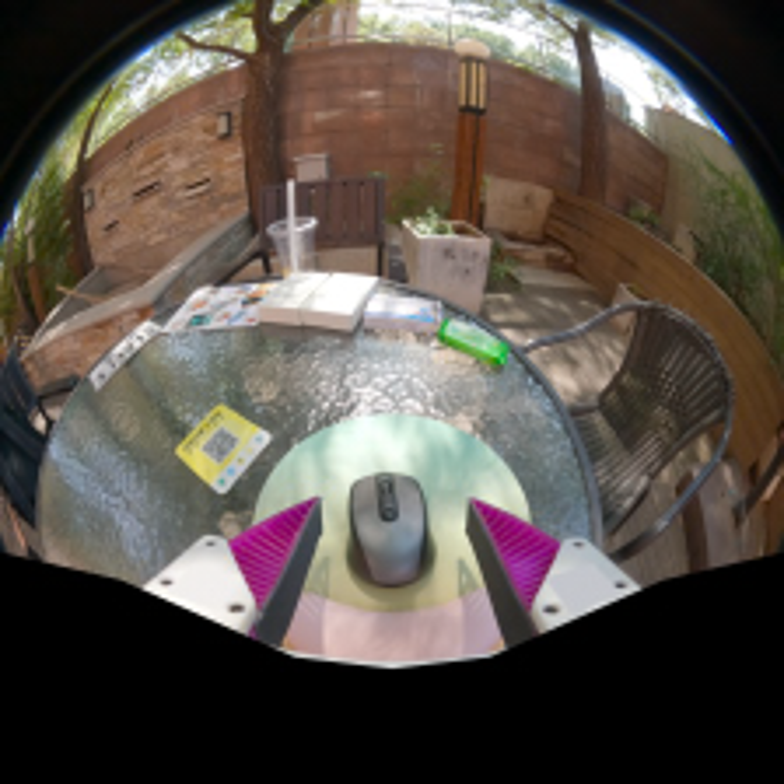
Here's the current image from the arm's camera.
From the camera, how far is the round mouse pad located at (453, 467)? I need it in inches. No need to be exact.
10 inches.
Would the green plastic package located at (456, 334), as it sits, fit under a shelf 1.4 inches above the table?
Yep.
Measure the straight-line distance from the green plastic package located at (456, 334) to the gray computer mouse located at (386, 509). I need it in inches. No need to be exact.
10 inches.
